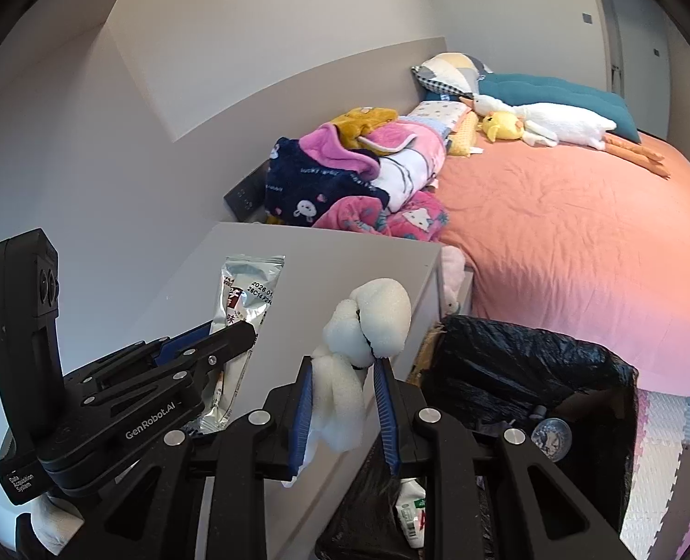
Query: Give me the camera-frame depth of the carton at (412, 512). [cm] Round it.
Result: ~33 cm
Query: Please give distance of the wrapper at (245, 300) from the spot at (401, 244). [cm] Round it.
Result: ~24 cm
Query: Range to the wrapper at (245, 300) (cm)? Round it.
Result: ~17 cm
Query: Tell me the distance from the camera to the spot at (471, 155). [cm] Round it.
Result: ~100 cm
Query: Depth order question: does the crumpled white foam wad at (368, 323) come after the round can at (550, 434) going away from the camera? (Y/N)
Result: N
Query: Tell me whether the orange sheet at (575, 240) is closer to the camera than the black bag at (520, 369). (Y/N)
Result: N
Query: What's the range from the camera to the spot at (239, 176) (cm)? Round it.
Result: ~62 cm
